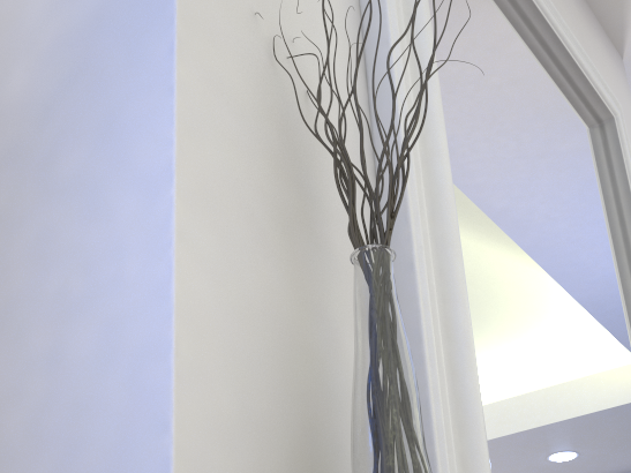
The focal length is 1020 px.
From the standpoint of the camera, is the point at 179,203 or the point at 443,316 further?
the point at 443,316

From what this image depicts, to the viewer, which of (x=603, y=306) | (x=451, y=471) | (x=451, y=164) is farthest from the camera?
(x=603, y=306)

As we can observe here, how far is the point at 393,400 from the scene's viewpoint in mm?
600

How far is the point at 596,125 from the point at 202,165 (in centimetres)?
112

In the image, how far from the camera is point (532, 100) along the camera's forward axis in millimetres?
1346

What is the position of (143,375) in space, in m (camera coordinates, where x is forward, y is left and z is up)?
(0.56, 0.10, -0.08)

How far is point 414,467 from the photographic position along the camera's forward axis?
1.90ft

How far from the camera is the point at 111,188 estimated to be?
2.14ft

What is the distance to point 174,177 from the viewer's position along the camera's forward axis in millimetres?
618

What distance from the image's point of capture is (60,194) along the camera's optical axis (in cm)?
68

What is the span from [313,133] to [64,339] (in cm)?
24

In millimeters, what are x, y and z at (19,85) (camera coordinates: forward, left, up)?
(765, 217, 109)

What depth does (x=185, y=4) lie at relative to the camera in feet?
2.29

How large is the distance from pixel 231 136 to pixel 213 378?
183 mm

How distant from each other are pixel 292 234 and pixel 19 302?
188mm

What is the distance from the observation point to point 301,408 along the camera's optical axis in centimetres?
65

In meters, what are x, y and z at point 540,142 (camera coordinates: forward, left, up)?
(1.31, -0.29, 0.12)

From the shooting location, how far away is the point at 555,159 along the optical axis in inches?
53.1

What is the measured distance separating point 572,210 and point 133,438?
92 cm

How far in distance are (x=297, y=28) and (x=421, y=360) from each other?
0.28 m

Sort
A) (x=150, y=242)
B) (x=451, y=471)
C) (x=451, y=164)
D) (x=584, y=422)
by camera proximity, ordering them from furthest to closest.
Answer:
(x=584, y=422)
(x=451, y=164)
(x=451, y=471)
(x=150, y=242)

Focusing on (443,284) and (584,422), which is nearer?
(443,284)
